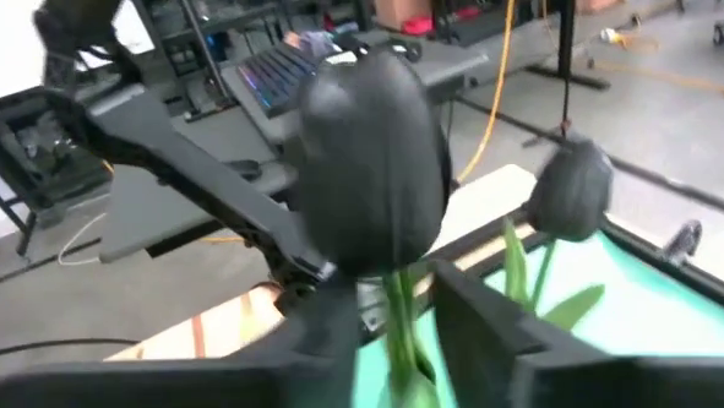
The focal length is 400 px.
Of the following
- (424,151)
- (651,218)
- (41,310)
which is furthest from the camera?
(41,310)

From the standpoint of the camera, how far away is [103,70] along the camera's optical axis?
378 mm

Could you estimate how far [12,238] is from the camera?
9.720ft

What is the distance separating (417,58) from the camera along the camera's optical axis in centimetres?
86.6

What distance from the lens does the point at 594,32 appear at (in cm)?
362.9

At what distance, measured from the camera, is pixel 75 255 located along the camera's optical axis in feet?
8.403

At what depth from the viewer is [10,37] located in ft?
8.788

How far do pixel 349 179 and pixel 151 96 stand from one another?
0.377m

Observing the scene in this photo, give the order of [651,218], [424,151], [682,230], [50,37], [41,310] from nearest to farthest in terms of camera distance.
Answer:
[424,151]
[50,37]
[682,230]
[651,218]
[41,310]

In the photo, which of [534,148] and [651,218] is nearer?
[651,218]

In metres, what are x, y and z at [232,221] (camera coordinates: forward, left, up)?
(0.382, 0.125, -0.017)

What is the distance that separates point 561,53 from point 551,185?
3180 mm

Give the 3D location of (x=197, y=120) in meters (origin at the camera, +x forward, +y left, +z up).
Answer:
(1.118, 0.461, 0.234)

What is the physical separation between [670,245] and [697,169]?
1932 millimetres

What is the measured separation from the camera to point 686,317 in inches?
16.05

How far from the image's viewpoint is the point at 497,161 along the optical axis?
231.7 centimetres

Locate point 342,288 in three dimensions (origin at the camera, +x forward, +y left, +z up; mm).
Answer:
(85, 4, -18)

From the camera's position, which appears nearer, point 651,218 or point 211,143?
point 211,143

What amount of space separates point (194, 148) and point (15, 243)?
3460 millimetres

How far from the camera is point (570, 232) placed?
0.165 meters

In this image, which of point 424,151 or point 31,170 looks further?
point 31,170

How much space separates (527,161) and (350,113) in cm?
236.7

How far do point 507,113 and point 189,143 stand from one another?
2714 mm
